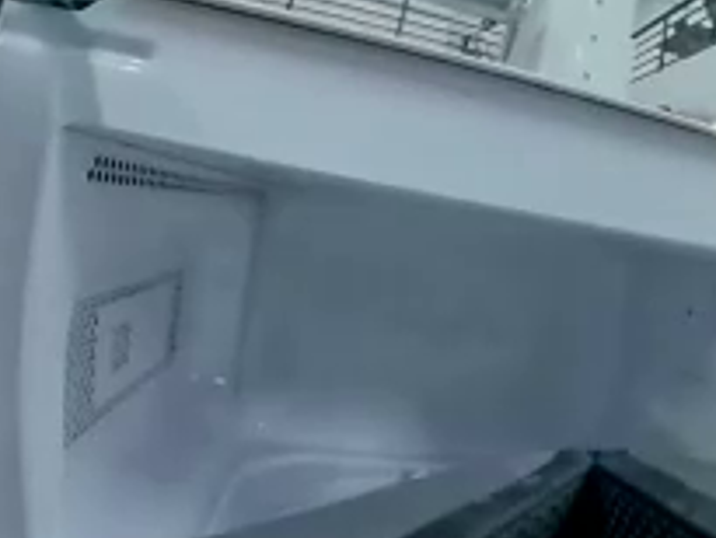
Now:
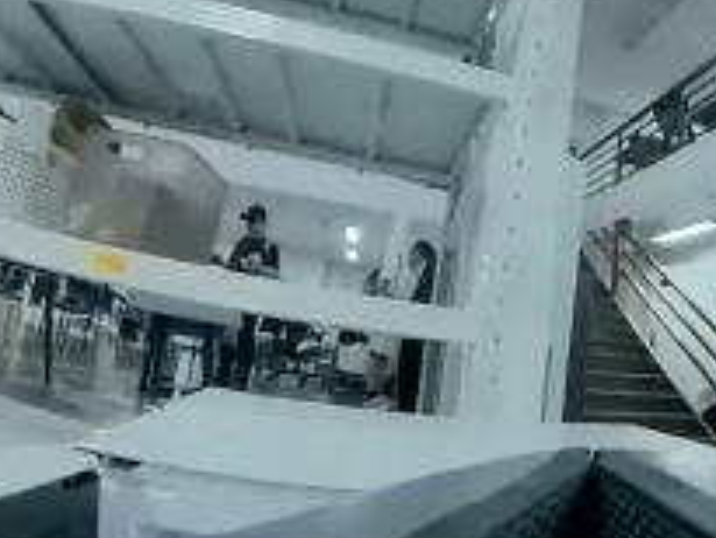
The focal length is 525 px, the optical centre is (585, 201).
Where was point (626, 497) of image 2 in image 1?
on the gripper
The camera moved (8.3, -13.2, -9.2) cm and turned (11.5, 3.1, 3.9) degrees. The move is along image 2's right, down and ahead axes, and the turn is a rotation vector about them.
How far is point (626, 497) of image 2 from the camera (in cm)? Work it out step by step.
Same point in image 1: it moves with the camera, so can't triangulate
Estimated depth ≈ 9.4 cm
